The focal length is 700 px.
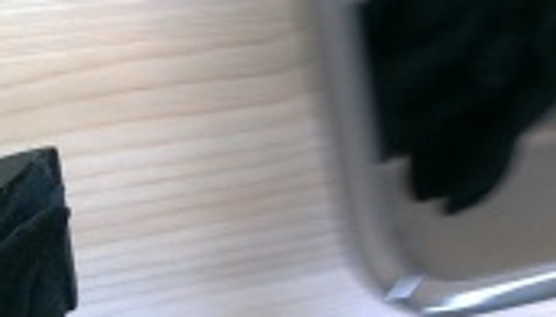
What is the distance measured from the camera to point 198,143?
0.219 m

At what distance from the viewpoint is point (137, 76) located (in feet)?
0.698

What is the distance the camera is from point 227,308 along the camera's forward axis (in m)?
0.233

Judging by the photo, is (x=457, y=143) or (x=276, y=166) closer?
(x=457, y=143)

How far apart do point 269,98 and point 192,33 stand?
0.098 feet

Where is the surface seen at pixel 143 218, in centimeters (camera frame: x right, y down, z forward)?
(-4.1, 1.9, 22.4)

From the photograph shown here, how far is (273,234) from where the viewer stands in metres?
0.227

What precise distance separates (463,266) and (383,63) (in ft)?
0.204

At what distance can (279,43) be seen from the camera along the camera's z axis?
8.34 inches

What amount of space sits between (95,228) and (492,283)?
127mm

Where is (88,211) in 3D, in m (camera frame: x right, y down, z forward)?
(-0.058, 0.016, 0.223)

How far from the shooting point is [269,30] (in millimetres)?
211

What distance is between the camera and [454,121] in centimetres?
18.9

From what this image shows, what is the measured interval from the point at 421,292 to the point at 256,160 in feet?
0.284

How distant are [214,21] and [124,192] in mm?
60

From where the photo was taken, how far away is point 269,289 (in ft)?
0.760

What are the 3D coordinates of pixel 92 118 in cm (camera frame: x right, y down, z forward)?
(-5.5, -1.2, 21.6)

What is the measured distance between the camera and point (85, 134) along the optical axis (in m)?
0.217

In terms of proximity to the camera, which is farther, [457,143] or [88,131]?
[88,131]

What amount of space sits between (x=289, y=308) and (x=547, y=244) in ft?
0.325
